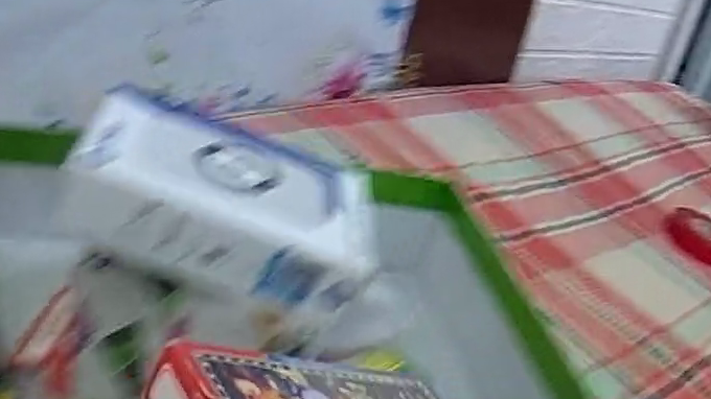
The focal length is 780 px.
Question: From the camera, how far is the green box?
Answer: Maybe 41.4 cm.

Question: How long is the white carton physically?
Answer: Around 11.8 cm, longest side.

